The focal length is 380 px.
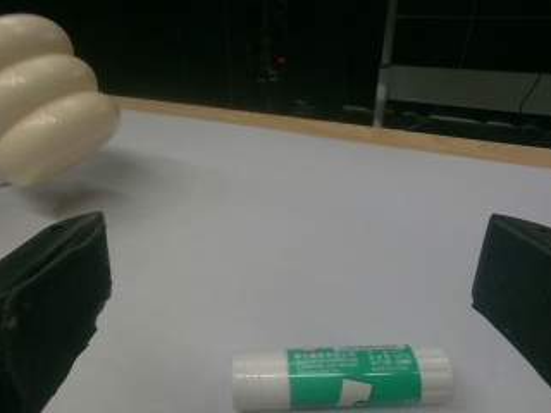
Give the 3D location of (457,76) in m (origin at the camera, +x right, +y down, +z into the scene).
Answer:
(0.738, -0.530, 1.566)

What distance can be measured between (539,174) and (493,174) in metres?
0.039

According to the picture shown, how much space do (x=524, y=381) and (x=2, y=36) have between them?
36.7 cm

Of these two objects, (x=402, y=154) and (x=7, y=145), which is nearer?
(x=7, y=145)

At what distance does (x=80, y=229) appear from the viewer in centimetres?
7.6

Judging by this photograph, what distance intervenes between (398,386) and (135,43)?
5.130 feet

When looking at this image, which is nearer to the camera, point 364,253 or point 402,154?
point 364,253

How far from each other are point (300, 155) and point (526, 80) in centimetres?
148.3

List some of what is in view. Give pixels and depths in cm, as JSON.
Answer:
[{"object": "green-and-white glue stick", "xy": [345, 377], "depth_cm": 16.4}, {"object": "cup", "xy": [24, 95], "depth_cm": 24.3}]

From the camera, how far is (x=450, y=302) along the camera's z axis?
228mm

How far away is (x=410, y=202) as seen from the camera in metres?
0.319

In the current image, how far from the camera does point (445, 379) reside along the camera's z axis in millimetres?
166

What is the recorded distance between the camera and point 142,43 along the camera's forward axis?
1.435 metres

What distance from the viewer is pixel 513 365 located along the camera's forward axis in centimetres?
19.3

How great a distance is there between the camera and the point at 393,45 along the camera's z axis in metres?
1.616

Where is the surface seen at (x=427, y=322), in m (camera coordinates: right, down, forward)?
(0.085, 0.065, 0.215)

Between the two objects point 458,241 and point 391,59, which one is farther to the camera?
point 391,59

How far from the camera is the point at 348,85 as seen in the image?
70.15 inches
